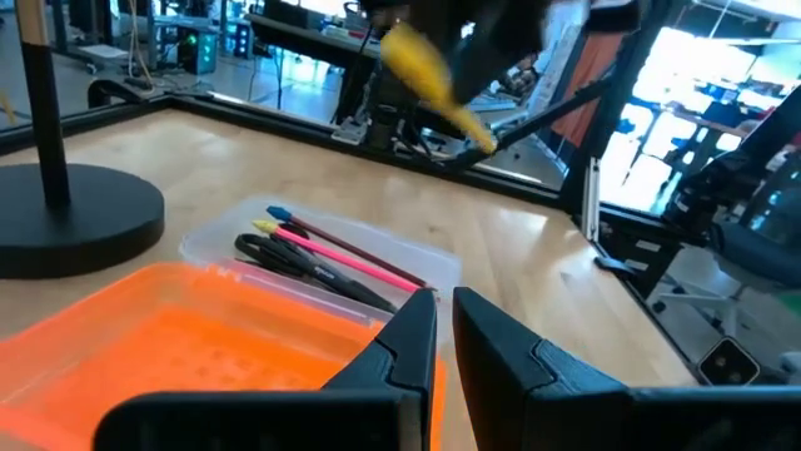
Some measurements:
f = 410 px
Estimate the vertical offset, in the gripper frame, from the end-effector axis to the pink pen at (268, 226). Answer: down by 2.8 inches
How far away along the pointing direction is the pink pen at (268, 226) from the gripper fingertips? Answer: 10.2 inches
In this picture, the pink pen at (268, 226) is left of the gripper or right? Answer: left
